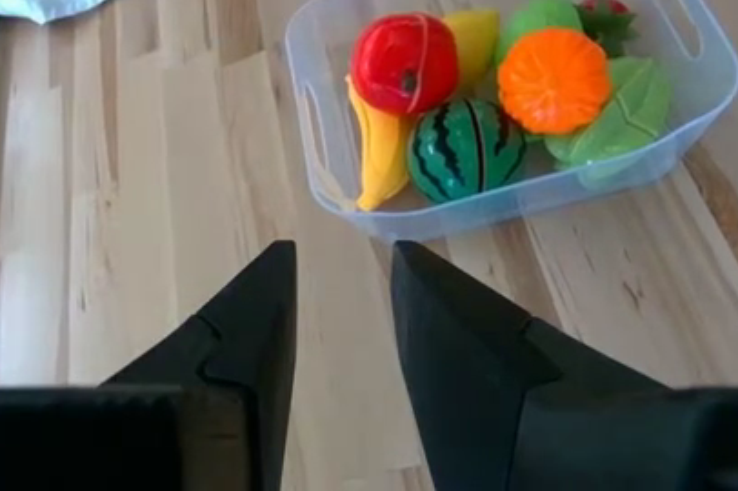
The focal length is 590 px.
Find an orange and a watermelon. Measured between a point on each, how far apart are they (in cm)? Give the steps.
Orange: at (551, 82), depth ≈ 28.4 cm
Watermelon: at (460, 151), depth ≈ 30.5 cm
Difference in the image plane ≈ 5.1 cm
Depth difference = 30.5 − 28.4 = 2.1 cm
Distance = √(difference in the image plane² + depth difference²) = √(5.1² + 2.1²) = 5.5 cm
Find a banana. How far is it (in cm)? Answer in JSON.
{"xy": [378, 160], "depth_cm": 34.0}
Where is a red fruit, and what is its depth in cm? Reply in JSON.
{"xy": [404, 60], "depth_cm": 31.3}
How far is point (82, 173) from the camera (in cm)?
46.6
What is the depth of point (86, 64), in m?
0.52
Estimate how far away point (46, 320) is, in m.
0.41
